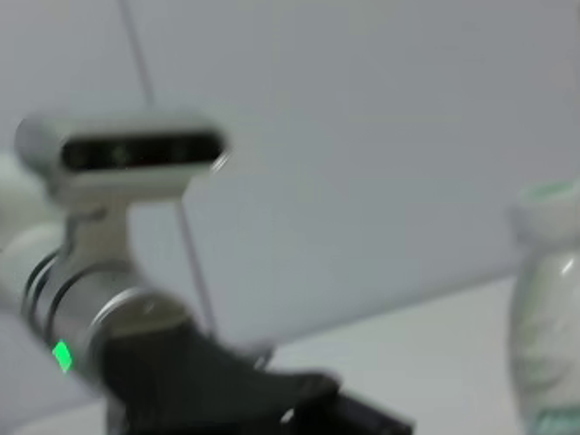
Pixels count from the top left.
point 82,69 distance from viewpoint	33.1 inches.
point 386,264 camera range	36.7 inches.
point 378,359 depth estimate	32.0 inches.
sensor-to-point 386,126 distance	36.0 inches.
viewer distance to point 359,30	35.2 inches.
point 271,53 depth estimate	34.6 inches.
